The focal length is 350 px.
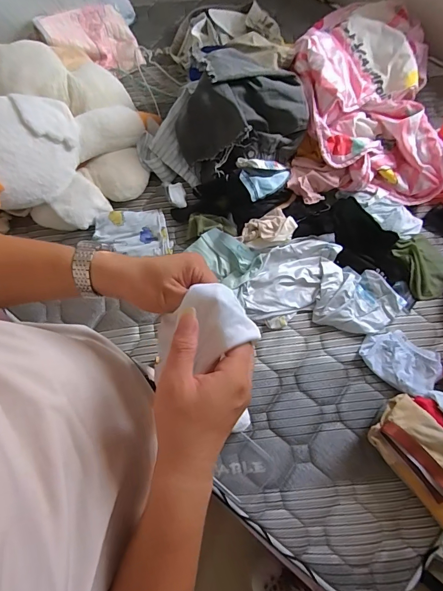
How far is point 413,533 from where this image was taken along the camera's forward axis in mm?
812

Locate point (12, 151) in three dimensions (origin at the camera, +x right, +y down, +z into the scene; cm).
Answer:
(-52.2, -35.6, 85.7)

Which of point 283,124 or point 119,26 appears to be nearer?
point 283,124

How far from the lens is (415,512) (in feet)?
2.689

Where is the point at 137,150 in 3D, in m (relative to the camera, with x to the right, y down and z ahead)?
(-0.247, -0.422, 1.033)

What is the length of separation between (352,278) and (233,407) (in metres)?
0.745

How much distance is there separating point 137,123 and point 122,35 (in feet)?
1.328

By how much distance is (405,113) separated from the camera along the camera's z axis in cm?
101.8

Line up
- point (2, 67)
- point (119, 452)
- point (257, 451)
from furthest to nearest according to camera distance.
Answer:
point (2, 67), point (257, 451), point (119, 452)

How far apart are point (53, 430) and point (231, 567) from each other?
1.162 metres

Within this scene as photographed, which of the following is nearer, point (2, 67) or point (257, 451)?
point (257, 451)

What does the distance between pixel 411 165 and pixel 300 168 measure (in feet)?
0.970

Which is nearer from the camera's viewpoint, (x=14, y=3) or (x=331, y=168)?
(x=331, y=168)

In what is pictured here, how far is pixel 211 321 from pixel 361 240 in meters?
0.782

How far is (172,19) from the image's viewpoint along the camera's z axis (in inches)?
50.45

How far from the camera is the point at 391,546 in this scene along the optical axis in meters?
0.803

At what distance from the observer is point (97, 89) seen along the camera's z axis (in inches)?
38.67

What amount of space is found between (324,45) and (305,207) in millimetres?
474

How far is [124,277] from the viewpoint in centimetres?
34.5

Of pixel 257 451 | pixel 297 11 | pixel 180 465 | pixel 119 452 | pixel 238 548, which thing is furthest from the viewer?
pixel 297 11

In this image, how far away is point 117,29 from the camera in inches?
45.88

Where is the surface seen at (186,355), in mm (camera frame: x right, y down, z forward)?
(-30, 49, 285)

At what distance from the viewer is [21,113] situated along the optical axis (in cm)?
87.5
